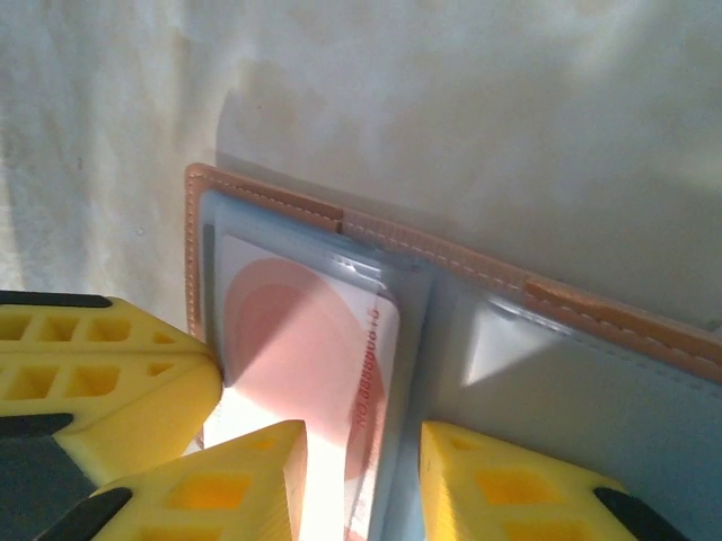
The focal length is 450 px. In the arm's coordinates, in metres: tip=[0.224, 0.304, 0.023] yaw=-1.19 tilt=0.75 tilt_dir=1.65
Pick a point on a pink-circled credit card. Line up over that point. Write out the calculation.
Pink-circled credit card: pixel (299, 351)
Where the gripper would land: (379, 432)
Error right in the image ≈ -0.023 m
Error up in the image ≈ 0.012 m
Image right, in the arm's axes = (cos(yaw), sin(yaw)) = (cos(-1.19), sin(-1.19)) = (0.372, -0.928)
Image up, in the arm's axes = (-sin(yaw), cos(yaw)) = (0.928, 0.372)
Move = error right * image right + error up * image up = -0.023 * (0.372, -0.928) + 0.012 * (0.928, 0.372) = (0.003, 0.026) m
Goal = tip + move = (0.224, 0.304) + (0.003, 0.026) = (0.227, 0.330) m
Length of the move = sqrt(0.003^2 + 0.026^2) = 0.026 m
Lined up to begin with (within 0.02 m)? 0.026 >= 0.02, so no
